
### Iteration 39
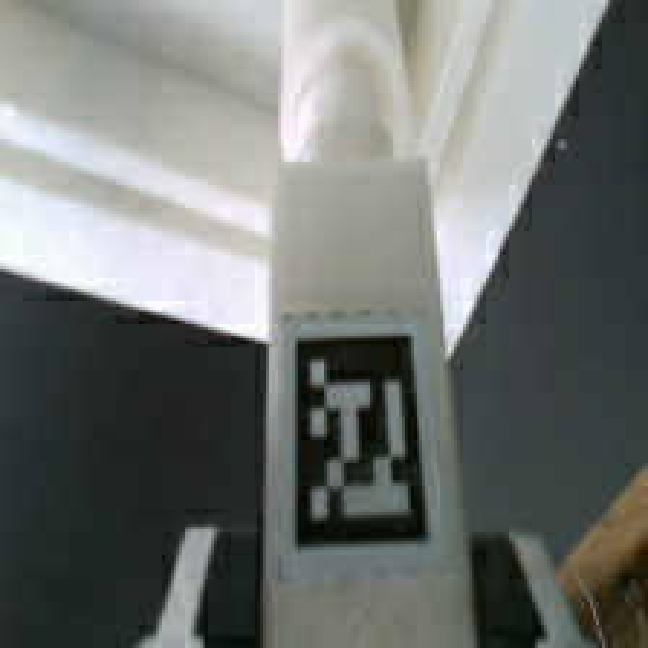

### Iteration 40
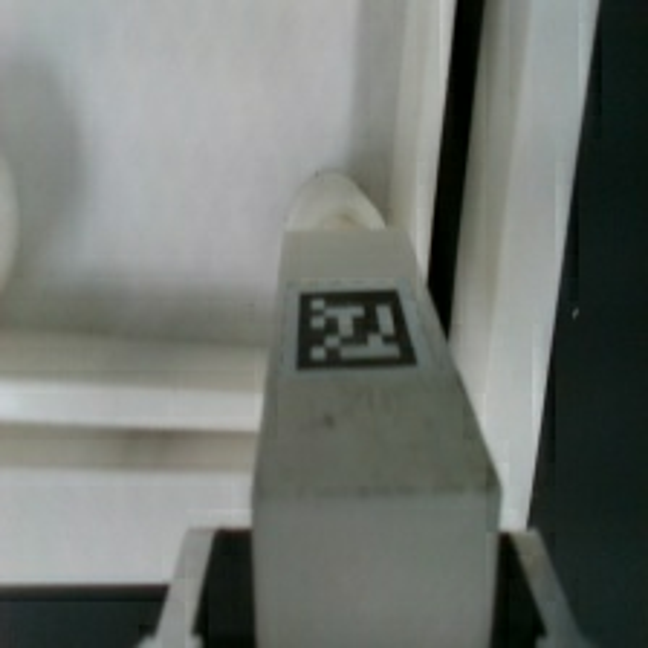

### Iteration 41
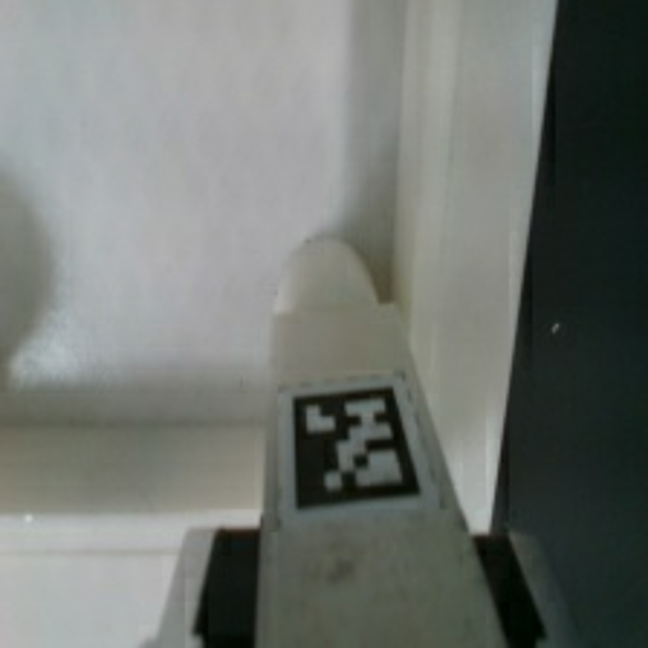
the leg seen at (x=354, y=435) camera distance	77 mm
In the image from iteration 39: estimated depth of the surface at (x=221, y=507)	254 mm
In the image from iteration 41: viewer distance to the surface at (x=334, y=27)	119 mm
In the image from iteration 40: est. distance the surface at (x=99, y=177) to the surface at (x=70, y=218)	12 mm
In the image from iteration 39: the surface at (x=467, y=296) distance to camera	144 mm
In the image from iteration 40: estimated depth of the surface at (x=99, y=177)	144 mm
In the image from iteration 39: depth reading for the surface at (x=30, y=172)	123 mm
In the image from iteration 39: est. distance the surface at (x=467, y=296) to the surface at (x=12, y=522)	256 mm
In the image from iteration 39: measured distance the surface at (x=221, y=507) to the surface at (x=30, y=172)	156 mm
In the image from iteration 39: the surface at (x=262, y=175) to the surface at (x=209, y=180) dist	15 mm
